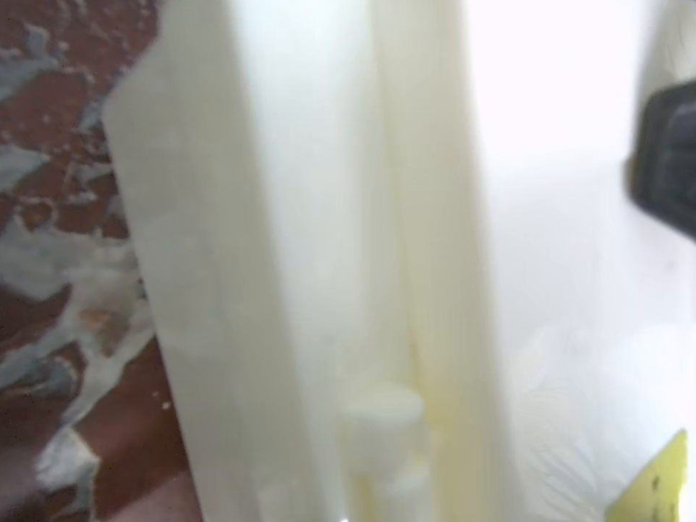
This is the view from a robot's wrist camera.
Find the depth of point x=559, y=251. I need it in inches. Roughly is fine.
around 2 inches
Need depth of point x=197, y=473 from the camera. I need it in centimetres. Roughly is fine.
around 12 centimetres
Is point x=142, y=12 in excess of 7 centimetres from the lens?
yes
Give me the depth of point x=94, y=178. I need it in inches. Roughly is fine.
around 4 inches
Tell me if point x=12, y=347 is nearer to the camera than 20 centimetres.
yes
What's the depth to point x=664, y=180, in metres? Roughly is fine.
around 0.06 metres
